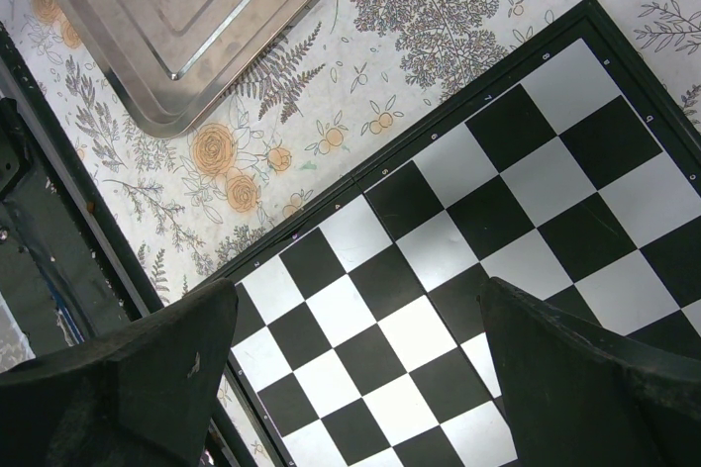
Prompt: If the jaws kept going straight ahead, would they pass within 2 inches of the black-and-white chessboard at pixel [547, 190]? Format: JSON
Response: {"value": false}

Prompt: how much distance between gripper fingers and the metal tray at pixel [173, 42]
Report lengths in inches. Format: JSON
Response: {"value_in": 11.1}

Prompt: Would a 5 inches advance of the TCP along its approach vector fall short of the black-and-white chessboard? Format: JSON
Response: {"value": false}

